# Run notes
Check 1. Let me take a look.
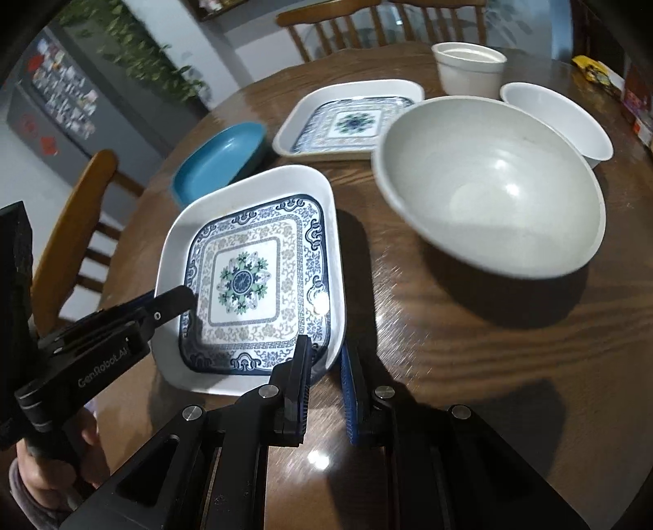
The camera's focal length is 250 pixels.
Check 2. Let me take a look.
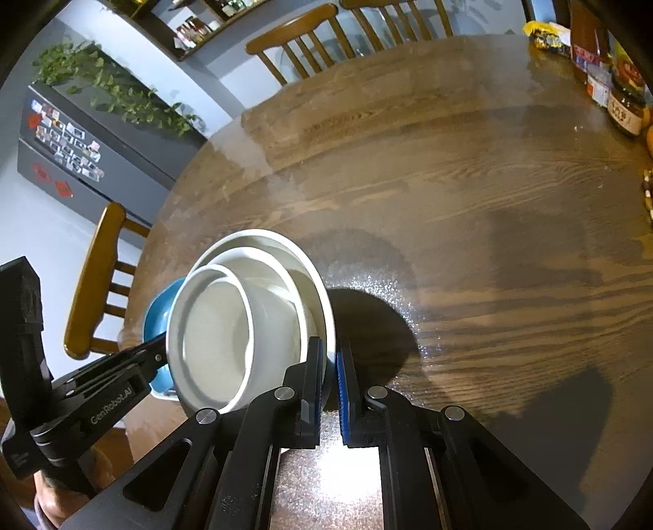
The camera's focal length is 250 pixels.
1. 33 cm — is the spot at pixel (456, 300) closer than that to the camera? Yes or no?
yes
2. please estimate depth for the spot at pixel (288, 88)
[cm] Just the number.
44.2
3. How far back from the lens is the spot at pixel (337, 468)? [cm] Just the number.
14.4
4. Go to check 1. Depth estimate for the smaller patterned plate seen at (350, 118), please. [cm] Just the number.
23.6
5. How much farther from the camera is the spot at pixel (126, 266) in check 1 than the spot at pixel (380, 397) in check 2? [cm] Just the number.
21.8
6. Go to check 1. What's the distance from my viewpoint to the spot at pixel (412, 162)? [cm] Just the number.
14.8
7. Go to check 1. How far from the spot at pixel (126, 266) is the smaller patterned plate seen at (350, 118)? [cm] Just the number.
36.7
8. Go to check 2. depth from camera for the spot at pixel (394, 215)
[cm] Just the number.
20.2
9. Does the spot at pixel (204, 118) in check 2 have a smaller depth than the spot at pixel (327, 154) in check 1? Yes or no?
no
